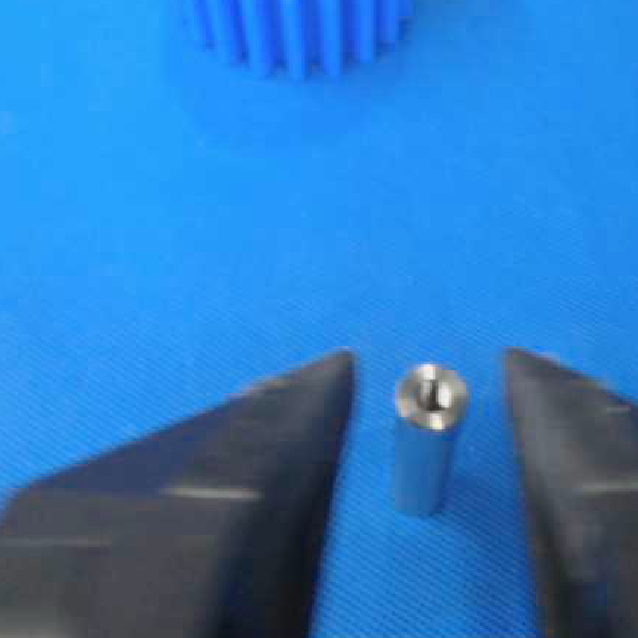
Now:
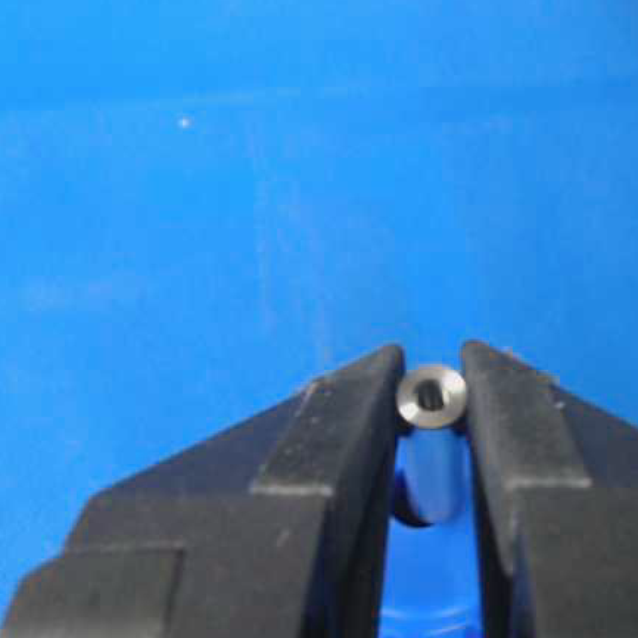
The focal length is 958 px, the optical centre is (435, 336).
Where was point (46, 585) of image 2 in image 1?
on the gripper
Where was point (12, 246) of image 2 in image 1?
out of view
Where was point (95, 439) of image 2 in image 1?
out of view
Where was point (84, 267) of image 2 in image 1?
out of view
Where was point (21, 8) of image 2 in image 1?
out of view
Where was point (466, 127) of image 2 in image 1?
out of view
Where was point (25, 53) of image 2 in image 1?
out of view
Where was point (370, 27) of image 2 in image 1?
out of view
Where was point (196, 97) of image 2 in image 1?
out of view
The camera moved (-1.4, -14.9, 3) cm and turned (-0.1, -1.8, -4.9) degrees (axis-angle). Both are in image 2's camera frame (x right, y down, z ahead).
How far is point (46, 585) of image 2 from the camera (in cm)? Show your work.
In image 1: it moves with the camera, so can't triangulate
Depth by eye ≈ 7.3 cm
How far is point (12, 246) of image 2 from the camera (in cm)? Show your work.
In image 1: out of view, so can't triangulate
Depth by eye ≈ 26.1 cm
